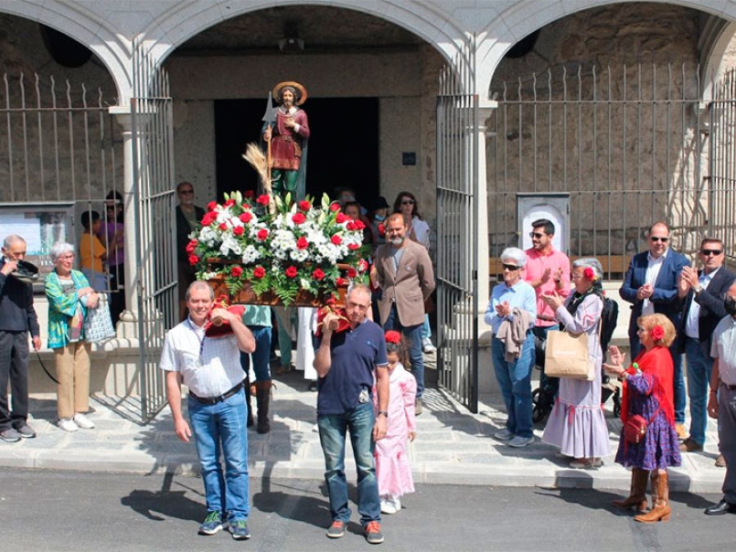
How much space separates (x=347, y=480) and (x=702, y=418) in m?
2.80

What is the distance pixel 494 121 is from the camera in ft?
40.0

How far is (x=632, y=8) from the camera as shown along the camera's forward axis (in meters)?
12.1

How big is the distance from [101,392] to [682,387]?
16.6 ft

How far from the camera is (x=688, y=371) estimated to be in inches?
339

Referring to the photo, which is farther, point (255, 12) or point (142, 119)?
point (255, 12)

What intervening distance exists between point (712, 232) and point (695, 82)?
2.42 meters

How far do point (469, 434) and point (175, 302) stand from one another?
2.89 meters

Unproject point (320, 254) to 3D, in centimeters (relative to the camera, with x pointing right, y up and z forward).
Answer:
(-32, 15, 755)

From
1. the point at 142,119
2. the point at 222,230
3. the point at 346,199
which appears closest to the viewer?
the point at 222,230

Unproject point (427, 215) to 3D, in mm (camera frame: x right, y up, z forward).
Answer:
(687, 703, 12783)

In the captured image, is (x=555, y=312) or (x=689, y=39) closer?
(x=555, y=312)

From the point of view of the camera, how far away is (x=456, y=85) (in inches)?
383

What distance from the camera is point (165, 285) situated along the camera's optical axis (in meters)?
9.57

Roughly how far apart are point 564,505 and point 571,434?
0.66 metres

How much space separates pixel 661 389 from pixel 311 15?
688cm

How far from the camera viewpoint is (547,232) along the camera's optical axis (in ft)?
29.7

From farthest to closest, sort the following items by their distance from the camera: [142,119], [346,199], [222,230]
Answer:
[346,199], [142,119], [222,230]

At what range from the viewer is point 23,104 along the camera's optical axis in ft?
32.0

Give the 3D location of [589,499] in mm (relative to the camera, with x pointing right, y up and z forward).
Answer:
(1535, -1550, 7662)

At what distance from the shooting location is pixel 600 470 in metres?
8.05

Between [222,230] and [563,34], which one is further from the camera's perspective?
[563,34]

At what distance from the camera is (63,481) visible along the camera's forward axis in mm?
8060
